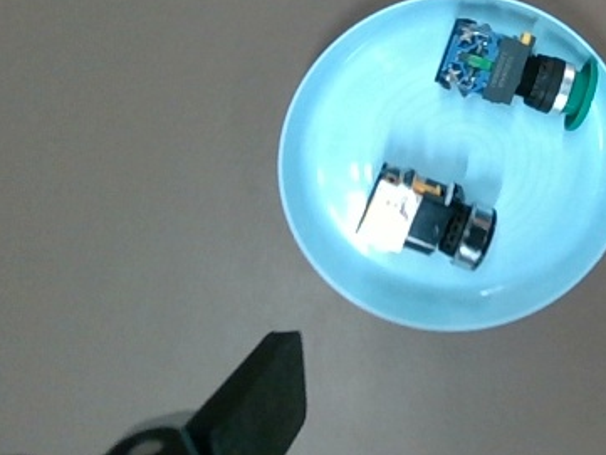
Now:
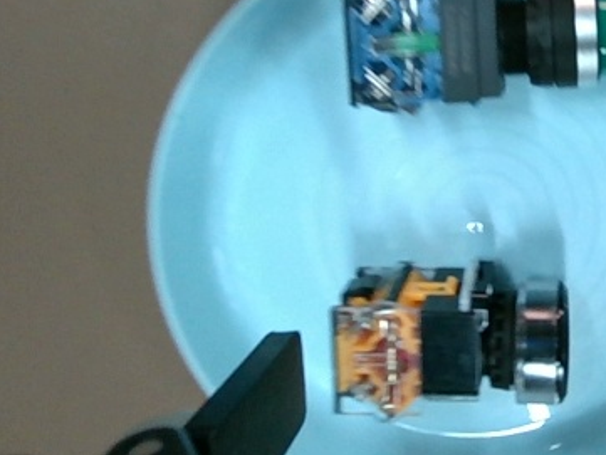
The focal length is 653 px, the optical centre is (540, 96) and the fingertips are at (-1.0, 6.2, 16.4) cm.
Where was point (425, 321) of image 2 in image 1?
[422, 204]
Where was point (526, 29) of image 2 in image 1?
[536, 77]
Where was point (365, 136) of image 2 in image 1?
[419, 93]
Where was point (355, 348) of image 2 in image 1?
[380, 205]
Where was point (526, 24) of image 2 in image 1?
[537, 75]
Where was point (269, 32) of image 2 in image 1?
[392, 22]
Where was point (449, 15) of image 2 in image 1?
[502, 56]
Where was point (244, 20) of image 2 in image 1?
[386, 13]
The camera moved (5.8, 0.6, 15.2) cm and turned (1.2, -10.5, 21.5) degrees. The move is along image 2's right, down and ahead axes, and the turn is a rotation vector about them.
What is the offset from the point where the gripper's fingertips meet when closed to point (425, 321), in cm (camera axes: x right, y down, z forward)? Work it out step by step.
In image 1: (422, 204)
Lens distortion: small
Without the rotation = (422, 204) rotated by (-1.2, 10.5, -21.5) degrees = (590, 230)
Shift in x = 590 - 425 = 165 px
Pixels from centre = 590 - 540 = 50 px
Depth = (focal length × move right - pixels from centre × move ahead) / shift = (653 × 5.8 - 50 × 15.2) / 165 = (3787.4 - 760) / 165 = 3027.4 / 165 = 18.3 cm
Right of the camera = (x - centre x) × depth / focal length = (425 - 540) × 18.3 / 653 = -3.2 cm
Down from the camera = (y - centre y) × depth / focal length = (321 - 96) × 18.3 / 653 = 6.3 cm
From the fingertips = (right, down, depth) - fingertips = (-3.2, 6.3, 18.3) - (-1.0, 6.2, 16.4) = (-2.2, 0.1, 1.9) cm
Between the fingers? no
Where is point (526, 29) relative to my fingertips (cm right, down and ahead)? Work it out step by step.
In image 1: (536, 77)
Lens distortion: small
Without the rotation = (536, 77) rotated by (-1.2, 10.5, -21.5) degrees = (650, 71)
Shift in x = 650 - 526 = 124 px
Pixels from centre = 650 - 540 = 110 px
Depth = (focal length × move right - pixels from centre × move ahead) / shift = (653 × 5.8 - 110 × 15.2) / 124 = (3787.4 - 1672) / 124 = 2115.4 / 124 = 17.1 cm
Right of the camera = (x - centre x) × depth / focal length = (526 - 540) × 17.1 / 653 = -0.4 cm
Down from the camera = (y - centre y) × depth / focal length = (29 - 96) × 17.1 / 653 = -1.8 cm
From the fingertips = (right, down, depth) - fingertips = (-0.4, -1.8, 17.1) - (-1.0, 6.2, 16.4) = (0.6, -8.0, 0.7) cm
Between the fingers? no
